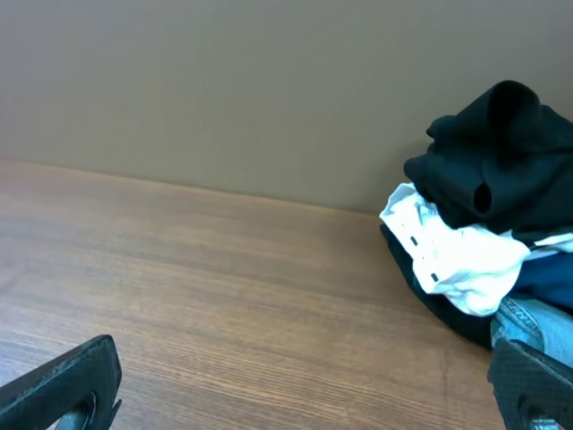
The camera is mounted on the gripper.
The forward distance from the fingertips along the gripper's pointing direction to the black garment at (515, 171) is 30 cm.
In the gripper's forward direction, the gap from the tips to the cloth at (467, 258) measures 24 cm.
The side of the gripper that the black garment at (515, 171) is on is the right.
The lateral shift required before the jaws line up with the cloth at (467, 258) is 14 cm to the right.
